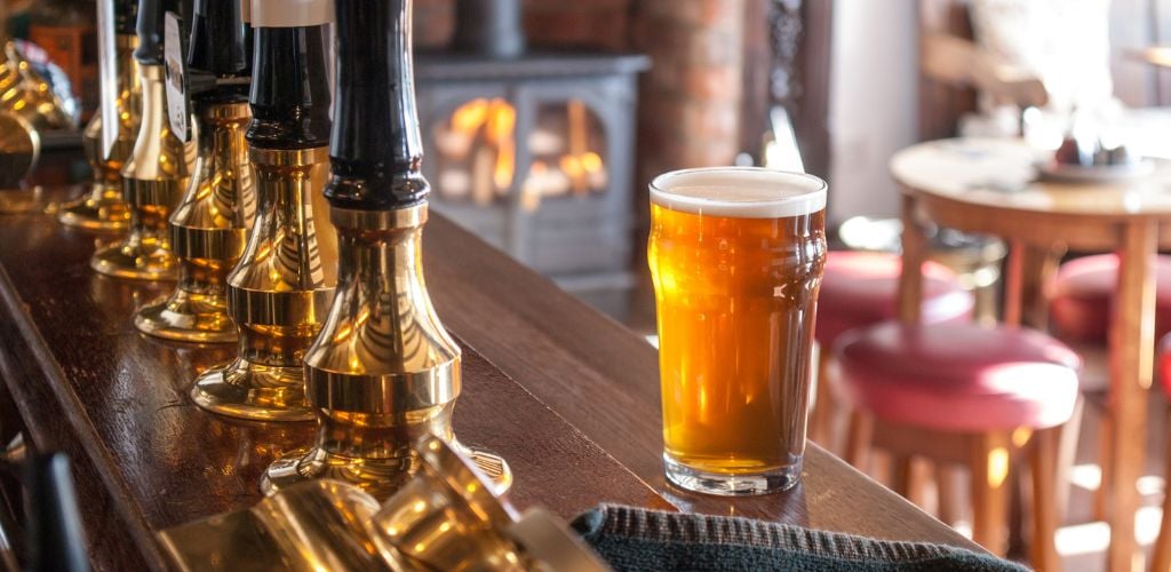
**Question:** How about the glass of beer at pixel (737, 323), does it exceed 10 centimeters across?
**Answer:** no

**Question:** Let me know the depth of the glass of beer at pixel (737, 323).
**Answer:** around 106.5 centimeters

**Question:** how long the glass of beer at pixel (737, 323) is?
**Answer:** around 16.3 centimeters

